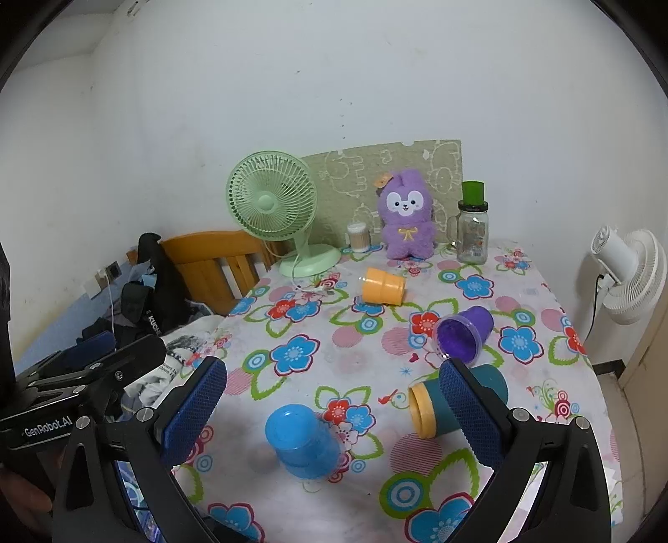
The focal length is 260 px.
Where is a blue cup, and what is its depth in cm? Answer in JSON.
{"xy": [302, 442], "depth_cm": 19.6}
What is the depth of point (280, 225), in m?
0.560
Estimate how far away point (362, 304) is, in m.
0.497
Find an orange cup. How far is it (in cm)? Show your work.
Position in the image: (381, 287)
Edge pixels: (362, 284), (404, 289)
Size in pixels = √((404 - 362)² + (289 - 284)²) = 42 px
Actual size ≈ 7.5 cm
Depth = focal length · actual size / size in pixels = 260 · 7.5 / 42 = 46.4 cm
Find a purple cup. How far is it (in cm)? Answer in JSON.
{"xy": [460, 336], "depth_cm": 35.1}
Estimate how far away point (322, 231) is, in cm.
76.4
